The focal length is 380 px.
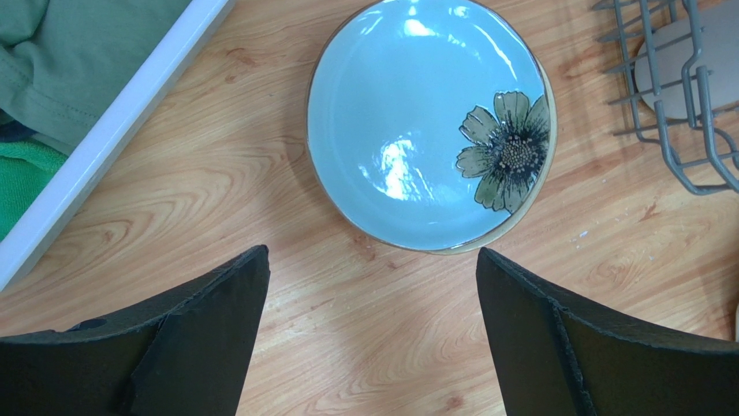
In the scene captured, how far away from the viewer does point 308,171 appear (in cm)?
31.2

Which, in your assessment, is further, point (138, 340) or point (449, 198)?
point (449, 198)

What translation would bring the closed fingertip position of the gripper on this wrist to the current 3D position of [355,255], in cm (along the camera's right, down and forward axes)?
(-1.6, 1.9, 17.2)

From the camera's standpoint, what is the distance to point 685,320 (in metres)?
0.375

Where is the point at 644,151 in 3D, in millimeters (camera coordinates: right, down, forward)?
(260, -58, 358)

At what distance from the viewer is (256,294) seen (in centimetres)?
13.2

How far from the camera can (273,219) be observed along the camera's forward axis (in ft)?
1.015

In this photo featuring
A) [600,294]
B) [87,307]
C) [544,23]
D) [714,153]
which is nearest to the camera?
[714,153]

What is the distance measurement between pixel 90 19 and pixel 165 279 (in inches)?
7.34

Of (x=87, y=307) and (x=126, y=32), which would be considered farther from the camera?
(x=87, y=307)

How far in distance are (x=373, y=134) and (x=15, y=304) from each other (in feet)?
0.994

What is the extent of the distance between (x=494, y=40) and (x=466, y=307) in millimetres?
227

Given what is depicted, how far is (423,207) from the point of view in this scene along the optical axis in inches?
11.86

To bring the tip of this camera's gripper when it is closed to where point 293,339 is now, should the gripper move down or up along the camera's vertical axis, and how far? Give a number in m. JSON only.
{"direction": "down", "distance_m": 0.089}

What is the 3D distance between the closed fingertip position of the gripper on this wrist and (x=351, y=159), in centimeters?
14.7

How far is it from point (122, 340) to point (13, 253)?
0.187 m

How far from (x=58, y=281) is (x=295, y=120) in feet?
0.729

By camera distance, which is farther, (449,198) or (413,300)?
(413,300)

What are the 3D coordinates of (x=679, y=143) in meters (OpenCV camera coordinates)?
(0.299, -0.067, 0.363)

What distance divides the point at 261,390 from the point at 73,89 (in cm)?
25.7

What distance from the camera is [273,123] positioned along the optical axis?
305 mm

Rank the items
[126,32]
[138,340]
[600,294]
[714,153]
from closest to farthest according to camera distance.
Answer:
[138,340] → [126,32] → [714,153] → [600,294]

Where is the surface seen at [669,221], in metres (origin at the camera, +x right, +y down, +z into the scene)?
(0.291, 0.009, 0.366)

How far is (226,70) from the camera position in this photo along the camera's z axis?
0.297 m

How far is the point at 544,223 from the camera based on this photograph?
1.135ft

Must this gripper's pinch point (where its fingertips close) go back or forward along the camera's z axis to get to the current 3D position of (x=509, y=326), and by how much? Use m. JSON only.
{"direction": "back", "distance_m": 0.037}

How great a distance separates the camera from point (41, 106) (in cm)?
21.9
